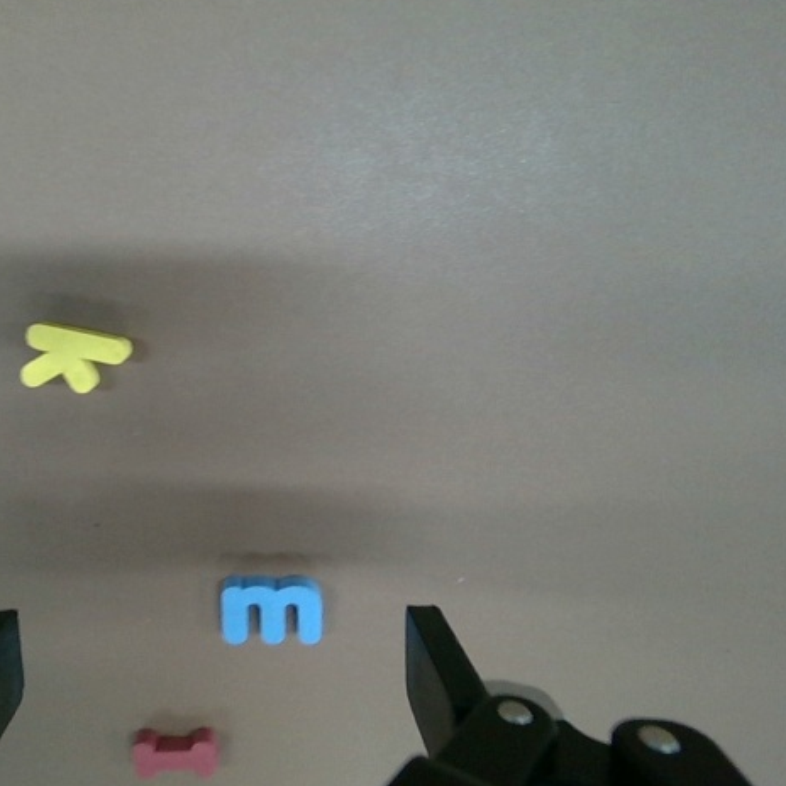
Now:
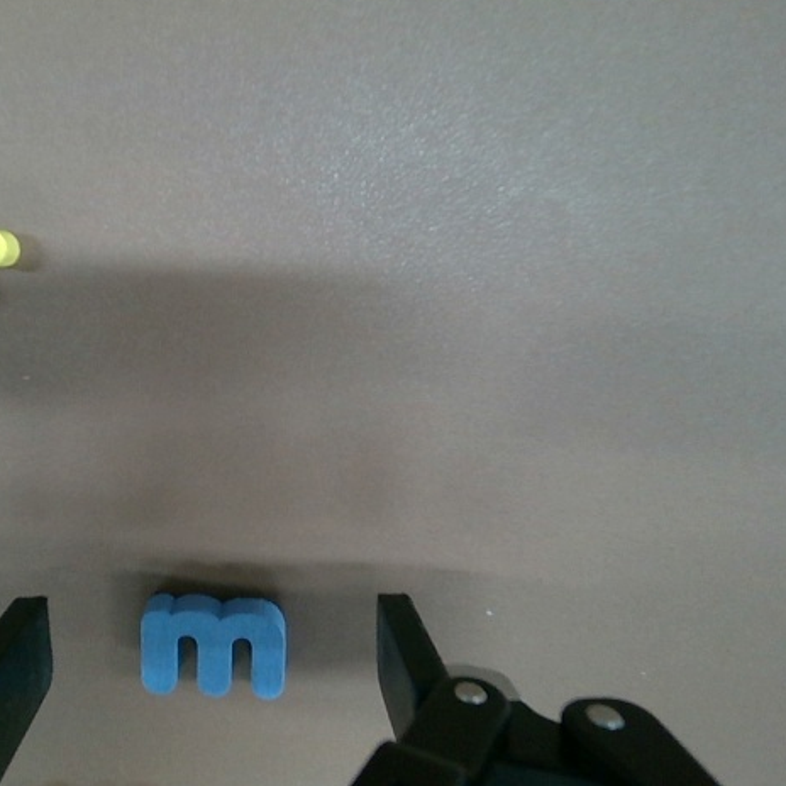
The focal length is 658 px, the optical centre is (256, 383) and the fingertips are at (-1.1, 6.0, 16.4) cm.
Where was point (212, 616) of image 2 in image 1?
[270, 589]
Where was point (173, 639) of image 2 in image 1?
[244, 606]
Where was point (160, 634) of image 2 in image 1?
[234, 603]
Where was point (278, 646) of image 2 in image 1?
[317, 607]
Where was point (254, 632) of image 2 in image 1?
[300, 599]
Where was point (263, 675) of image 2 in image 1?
[307, 627]
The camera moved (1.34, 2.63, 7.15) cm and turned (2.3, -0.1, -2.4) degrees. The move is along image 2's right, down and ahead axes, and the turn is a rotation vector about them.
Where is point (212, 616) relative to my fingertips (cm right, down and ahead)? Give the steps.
In image 1: (270, 589)
Lens distortion: small
Without the rotation = (270, 589) rotated by (-2.3, 0.1, 2.4) degrees = (262, 619)
Shift in x = 262 - 212 = 50 px
Pixels from centre = 262 - 256 = 6 px
Depth = (focal length × move right - pixels from centre × move ahead) / shift = (658 × 1.34 - 6 × 7.15) / 50 = (881.72 - 42.9) / 50 = 838.82 / 50 = 16.8 cm
Right of the camera = (x - centre x) × depth / focal length = (212 - 256) × 16.8 / 658 = -1.1 cm
Down from the camera = (y - centre y) × depth / focal length = (616 - 383) × 16.8 / 658 = 5.9 cm
Offset = (right, down, depth) - fingertips = (-1.1, 5.9, 16.8) - (-1.1, 6.0, 16.4) = (0.0, -0.1, 0.4) cm
If I closed now, would that point be between the fingertips? yes
